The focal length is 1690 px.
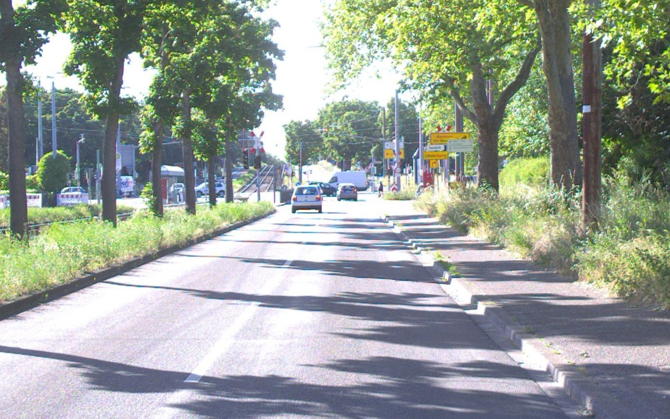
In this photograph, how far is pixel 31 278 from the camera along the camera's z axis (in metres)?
21.1

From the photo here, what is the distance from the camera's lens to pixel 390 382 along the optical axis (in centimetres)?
1267

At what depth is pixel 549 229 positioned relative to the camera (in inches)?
1259

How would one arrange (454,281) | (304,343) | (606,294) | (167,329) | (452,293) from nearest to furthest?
1. (304,343)
2. (167,329)
3. (606,294)
4. (452,293)
5. (454,281)

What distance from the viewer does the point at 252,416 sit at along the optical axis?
11.0 m

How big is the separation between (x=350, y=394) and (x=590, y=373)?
190 centimetres

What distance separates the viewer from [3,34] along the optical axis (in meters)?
28.0

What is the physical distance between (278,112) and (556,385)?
67639 mm

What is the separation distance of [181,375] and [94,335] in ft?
11.8

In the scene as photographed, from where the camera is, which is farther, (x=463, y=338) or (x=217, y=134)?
(x=217, y=134)

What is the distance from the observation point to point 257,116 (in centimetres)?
7698

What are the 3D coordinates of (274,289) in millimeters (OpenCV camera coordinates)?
(-846, 1111, 23677)

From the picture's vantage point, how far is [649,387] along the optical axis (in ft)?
38.2

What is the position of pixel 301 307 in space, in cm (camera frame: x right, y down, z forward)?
(-41, 118, 2037)

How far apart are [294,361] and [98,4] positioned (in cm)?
1669

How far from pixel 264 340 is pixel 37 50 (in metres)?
13.0

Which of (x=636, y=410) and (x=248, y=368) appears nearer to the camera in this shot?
(x=636, y=410)

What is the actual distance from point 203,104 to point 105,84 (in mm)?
20659

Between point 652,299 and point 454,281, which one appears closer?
point 652,299

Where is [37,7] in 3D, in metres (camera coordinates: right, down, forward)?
(-4.97, -3.35, 28.28)

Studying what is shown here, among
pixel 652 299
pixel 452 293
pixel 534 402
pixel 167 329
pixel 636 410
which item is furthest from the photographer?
pixel 452 293

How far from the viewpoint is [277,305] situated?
2061 cm

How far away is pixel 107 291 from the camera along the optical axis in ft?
77.8
